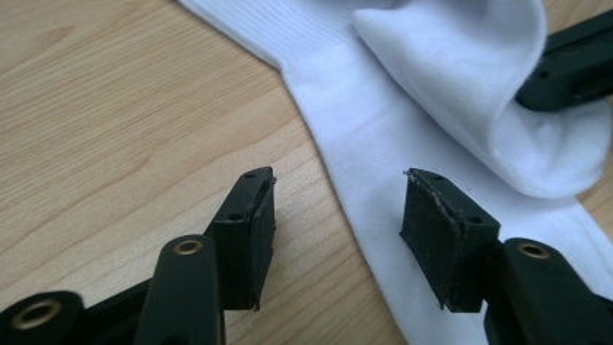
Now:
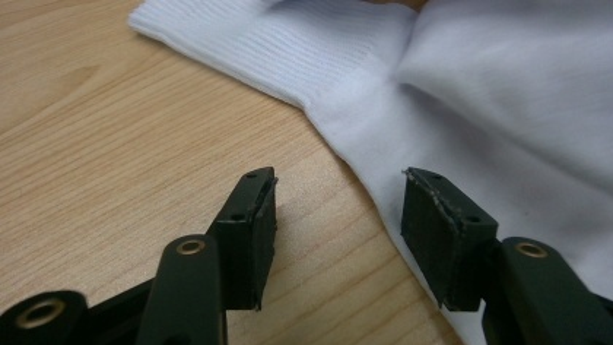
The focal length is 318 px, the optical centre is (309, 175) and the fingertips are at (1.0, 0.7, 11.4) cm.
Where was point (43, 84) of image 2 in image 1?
[21, 42]
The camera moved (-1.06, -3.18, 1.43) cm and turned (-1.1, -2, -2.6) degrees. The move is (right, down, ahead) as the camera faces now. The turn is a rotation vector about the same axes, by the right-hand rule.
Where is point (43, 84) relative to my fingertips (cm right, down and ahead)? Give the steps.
In image 1: (21, 42)
Lens distortion: small
With the camera's turn undone = (21, 42) rotated by (1.1, 2, 2.6) degrees = (45, 26)
Disparity in y = 26 − 84 = -58 px
Pixels from centre = 26 − 175 = -149 px
Depth = (focal length × move down − pixels from centre × move ahead) / disparity = (318 × (-3.18) − (-149) × 1.43) / (-58) = (-1011.24 − (-213.07)) / (-58) = -798.17 / (-58) = 13.8 cm
Right of the camera ≈ -11.7 cm
Down from the camera ≈ -4.0 cm
From the fingertips = (right, down, depth) − fingertips = (-11.7, -4.0, 13.8) − (1.0, 0.7, 11.4) = (-12.7, -4.7, 2.4) cm
Would closing now pinch that exact spot? no
